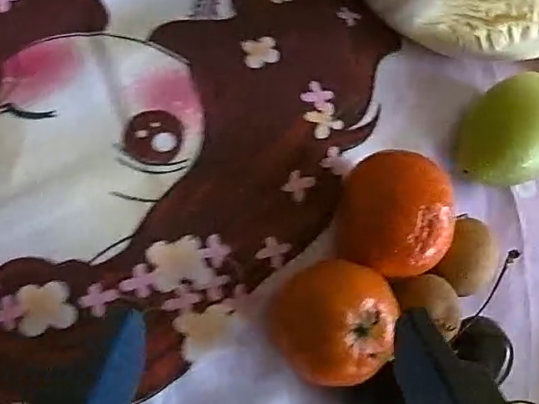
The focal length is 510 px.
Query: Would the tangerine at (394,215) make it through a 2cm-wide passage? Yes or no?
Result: No.
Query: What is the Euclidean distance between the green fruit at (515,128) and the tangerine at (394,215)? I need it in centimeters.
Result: Around 6.6cm, point to point.
